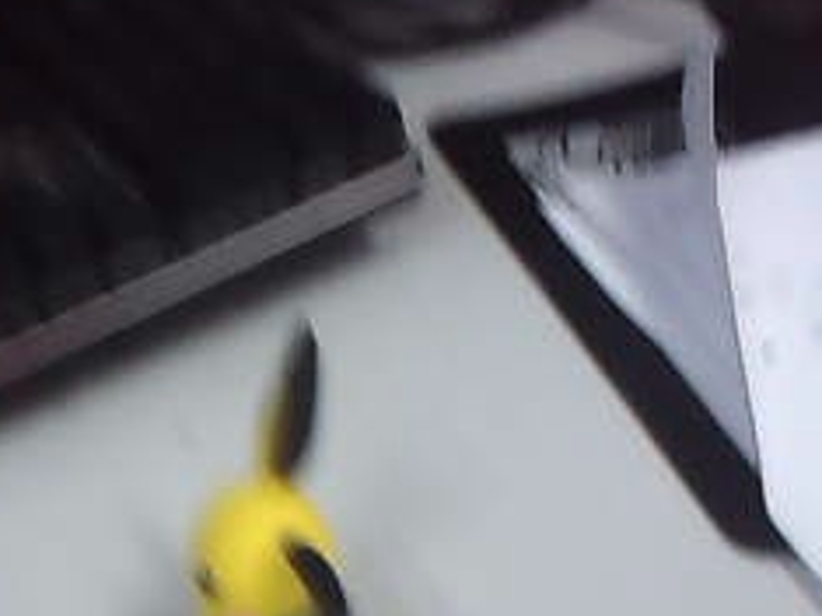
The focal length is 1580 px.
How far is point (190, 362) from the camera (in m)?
0.413
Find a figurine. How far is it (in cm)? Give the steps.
Pixel: (271, 586)
Opposite edges: (199, 536), (324, 521)
Apparent size = √((324 - 199)² + (536 - 521)²) = 126 px
Physical size ≈ 2.4 cm
Depth = focal length · physical size / apparent size = 1580 · 2.4 / 126 = 30.1 cm
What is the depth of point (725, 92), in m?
0.516
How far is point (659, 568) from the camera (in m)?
0.362
